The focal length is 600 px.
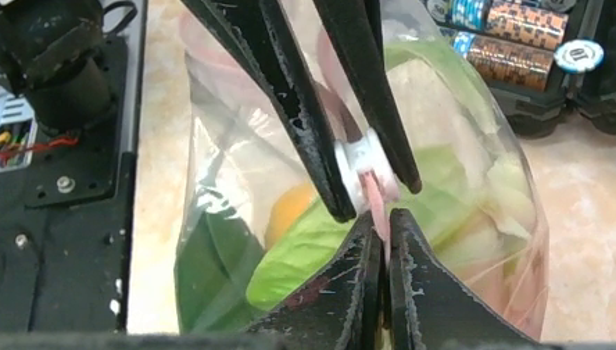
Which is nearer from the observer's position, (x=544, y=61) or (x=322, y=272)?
(x=322, y=272)

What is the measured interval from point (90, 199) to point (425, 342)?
0.487m

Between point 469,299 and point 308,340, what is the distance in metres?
0.028

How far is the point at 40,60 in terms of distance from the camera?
0.474 metres

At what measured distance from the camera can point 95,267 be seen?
489mm

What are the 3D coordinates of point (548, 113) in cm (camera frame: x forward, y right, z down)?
(46.1, 19.4, -5.0)

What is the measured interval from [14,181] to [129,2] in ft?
0.720

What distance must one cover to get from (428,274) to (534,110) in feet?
1.325

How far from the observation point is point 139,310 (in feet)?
1.526

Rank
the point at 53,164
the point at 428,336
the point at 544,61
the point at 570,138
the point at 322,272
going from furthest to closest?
the point at 53,164
the point at 570,138
the point at 544,61
the point at 322,272
the point at 428,336

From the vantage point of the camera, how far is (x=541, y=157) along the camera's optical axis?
19.22 inches

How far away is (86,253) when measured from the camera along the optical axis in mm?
497

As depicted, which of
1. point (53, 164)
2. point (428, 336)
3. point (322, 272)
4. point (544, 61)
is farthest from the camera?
point (53, 164)

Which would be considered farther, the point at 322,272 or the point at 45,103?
the point at 45,103

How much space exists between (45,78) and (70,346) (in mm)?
498

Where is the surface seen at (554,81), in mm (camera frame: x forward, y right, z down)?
(467, 202, -77)

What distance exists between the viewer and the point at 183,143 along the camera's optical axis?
55.5cm

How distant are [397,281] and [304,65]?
0.147ft

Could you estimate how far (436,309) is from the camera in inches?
3.37

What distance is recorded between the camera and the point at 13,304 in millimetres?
474

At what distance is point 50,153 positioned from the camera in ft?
1.818

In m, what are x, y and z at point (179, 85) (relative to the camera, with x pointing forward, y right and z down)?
(0.598, -0.120, -0.087)
